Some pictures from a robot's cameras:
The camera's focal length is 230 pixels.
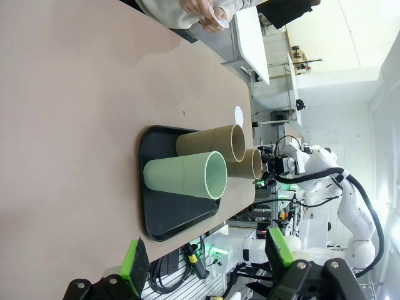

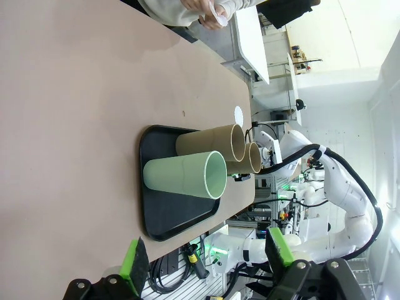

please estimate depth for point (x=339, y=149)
Roughly 4.453m.
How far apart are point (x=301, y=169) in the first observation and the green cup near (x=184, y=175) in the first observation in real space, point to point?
Just about 0.509m.
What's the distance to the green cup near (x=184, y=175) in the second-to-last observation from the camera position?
I'd estimate 0.397m.
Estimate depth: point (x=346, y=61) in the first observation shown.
It's about 3.573m away.
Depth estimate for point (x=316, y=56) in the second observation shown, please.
3.891m or so.
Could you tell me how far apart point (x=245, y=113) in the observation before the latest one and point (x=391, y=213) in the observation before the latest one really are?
Close to 3.812m.
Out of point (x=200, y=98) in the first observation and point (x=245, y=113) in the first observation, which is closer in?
The closer one is point (x=200, y=98) in the first observation.
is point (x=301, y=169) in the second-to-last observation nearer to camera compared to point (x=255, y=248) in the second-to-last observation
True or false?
True.
